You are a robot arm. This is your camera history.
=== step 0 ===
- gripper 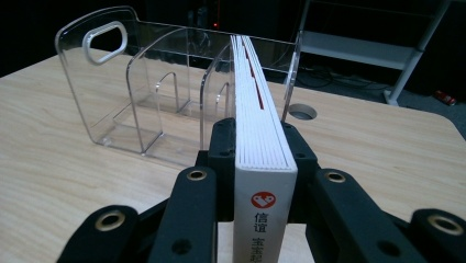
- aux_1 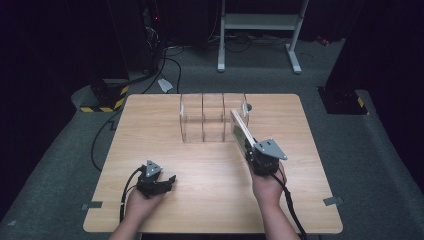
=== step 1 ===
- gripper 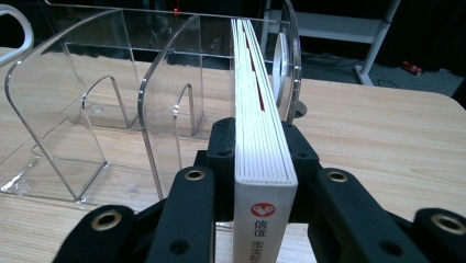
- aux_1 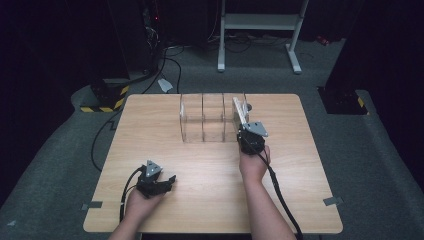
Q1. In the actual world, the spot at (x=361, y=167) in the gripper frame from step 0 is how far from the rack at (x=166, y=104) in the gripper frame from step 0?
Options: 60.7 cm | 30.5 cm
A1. 30.5 cm

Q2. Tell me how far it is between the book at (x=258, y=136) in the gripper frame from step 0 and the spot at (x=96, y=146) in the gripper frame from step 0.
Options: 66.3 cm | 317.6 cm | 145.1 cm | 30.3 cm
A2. 30.3 cm

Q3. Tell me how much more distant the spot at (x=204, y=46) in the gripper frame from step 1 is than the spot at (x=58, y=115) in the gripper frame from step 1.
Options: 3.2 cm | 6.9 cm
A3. 6.9 cm

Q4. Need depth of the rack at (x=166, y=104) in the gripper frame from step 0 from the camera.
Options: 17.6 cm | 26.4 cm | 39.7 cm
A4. 39.7 cm

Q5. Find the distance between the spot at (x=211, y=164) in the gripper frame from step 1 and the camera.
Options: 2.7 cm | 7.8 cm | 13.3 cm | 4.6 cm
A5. 7.8 cm

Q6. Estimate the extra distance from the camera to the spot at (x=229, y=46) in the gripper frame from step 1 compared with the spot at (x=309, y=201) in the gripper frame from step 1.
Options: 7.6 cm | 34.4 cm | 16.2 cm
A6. 16.2 cm

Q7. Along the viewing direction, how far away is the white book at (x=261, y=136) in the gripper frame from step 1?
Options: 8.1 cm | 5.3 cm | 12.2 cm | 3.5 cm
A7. 8.1 cm

